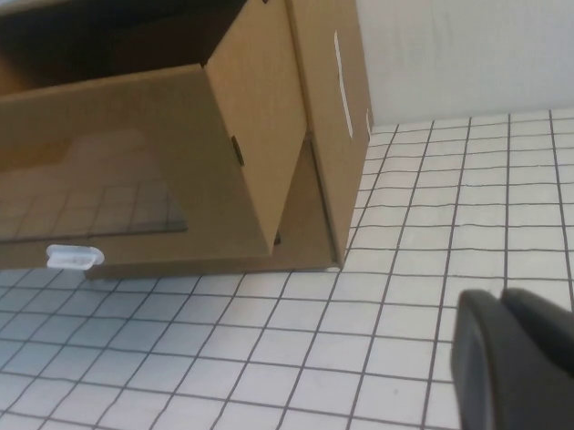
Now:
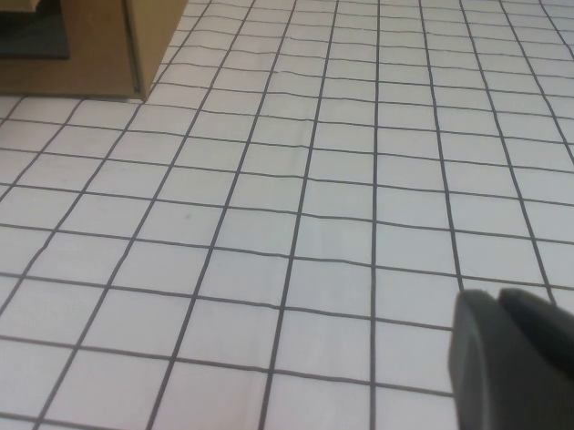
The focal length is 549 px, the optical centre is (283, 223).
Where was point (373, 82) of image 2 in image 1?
[559, 227]
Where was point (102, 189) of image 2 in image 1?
[318, 364]
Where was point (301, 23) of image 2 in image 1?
[475, 167]
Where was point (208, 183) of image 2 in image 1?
[409, 354]
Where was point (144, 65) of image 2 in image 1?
[339, 239]
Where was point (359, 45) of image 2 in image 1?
[538, 184]
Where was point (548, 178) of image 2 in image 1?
out of view
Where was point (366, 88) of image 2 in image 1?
[553, 235]
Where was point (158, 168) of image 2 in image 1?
[363, 340]
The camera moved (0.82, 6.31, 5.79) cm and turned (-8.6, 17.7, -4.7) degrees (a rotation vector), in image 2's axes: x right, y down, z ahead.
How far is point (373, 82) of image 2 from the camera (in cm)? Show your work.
Same point in image 1: (559, 227)
Lens distortion: small
Without the rotation = (559, 227) rotated by (8.6, -17.7, 4.7) degrees = (373, 161)
Shift in y = 161 - 82 = 79 px
Pixels from centre = 161 - 223 = -62 px
Depth = (focal length · move down - pixels from centre · move ahead) / shift = (549 · 6.31 - (-62) · 5.79) / 79 = (3464.19 - (-358.98)) / 79 = 3823.17 / 79 = 48.4 cm
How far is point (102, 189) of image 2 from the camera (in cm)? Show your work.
Same point in image 1: (318, 364)
Lens distortion: small
Without the rotation = (318, 364) rotated by (8.6, -17.7, 4.7) degrees = (138, 277)
Shift in y = 277 - 189 = 88 px
Pixels from centre = 277 - 223 = 54 px
Depth = (focal length · move down - pixels from centre · move ahead) / shift = (549 · 6.31 - 54 · 5.79) / 88 = (3464.19 - 312.66) / 88 = 3151.53 / 88 = 35.8 cm
